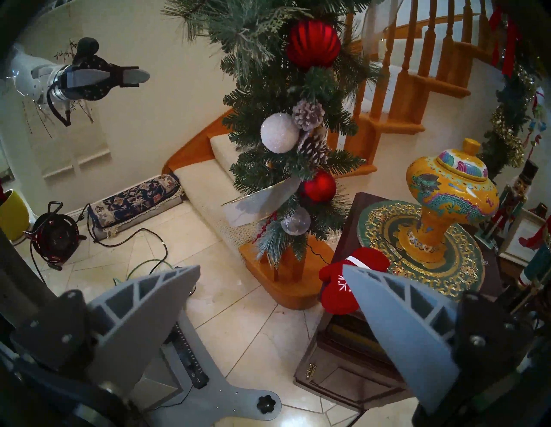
Farther one, pixel (210, 190) or pixel (381, 183)? -> pixel (210, 190)
Farther one, pixel (245, 26) or pixel (87, 229)? -> pixel (87, 229)
Farther one, pixel (446, 109) or pixel (345, 64)? -> pixel (446, 109)
Compute the depth of pixel (187, 306) in camera coordinates. Answer in millimeters. -> roughly 971 mm
